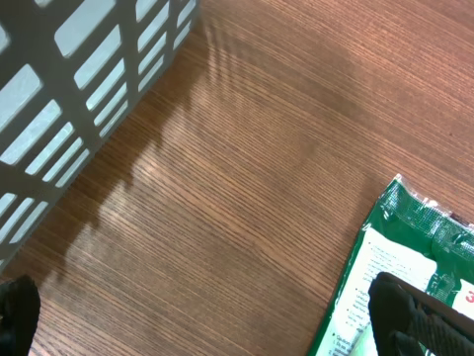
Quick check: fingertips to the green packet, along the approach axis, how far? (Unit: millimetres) Estimated 116 millimetres.
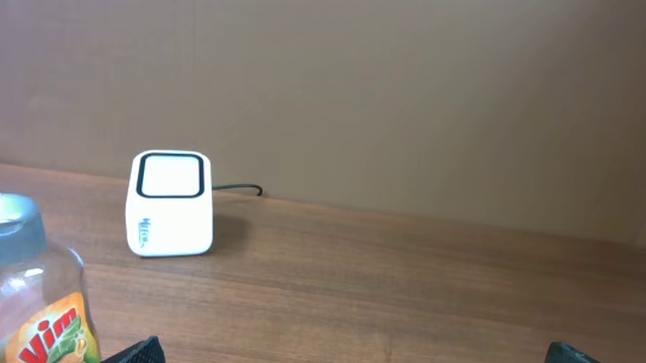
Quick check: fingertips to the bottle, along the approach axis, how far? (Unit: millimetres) Estimated 83 millimetres.
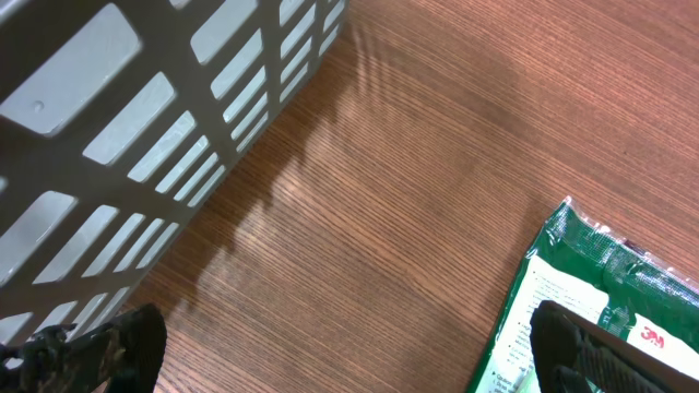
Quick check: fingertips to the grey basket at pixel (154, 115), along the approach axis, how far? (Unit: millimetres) Estimated 26 millimetres.
